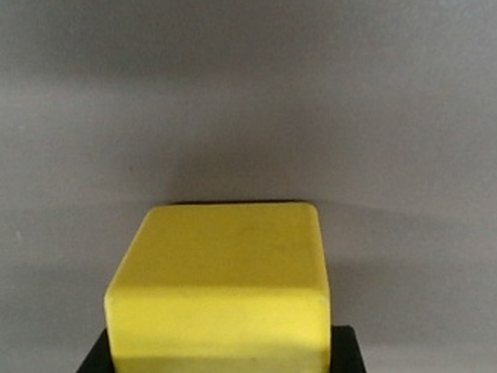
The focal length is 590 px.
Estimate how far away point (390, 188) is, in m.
0.173
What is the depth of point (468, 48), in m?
0.160
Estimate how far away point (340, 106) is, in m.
0.166
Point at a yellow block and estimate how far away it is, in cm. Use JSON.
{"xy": [217, 304], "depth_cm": 12.9}
